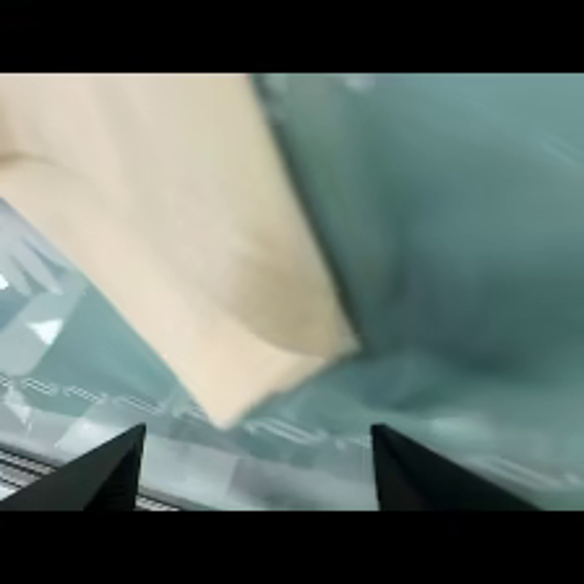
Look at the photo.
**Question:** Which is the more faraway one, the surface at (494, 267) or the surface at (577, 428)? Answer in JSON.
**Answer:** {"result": "surface at (577, 428)"}

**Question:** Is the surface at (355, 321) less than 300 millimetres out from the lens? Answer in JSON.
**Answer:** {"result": true}

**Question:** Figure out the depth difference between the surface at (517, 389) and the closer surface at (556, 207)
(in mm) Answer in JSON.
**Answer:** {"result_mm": 37}

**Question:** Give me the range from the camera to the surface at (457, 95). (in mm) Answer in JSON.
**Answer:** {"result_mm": 107}

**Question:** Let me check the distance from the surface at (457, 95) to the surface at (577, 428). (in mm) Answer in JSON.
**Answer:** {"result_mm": 90}

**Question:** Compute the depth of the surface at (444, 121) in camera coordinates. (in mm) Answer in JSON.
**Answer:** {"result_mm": 111}

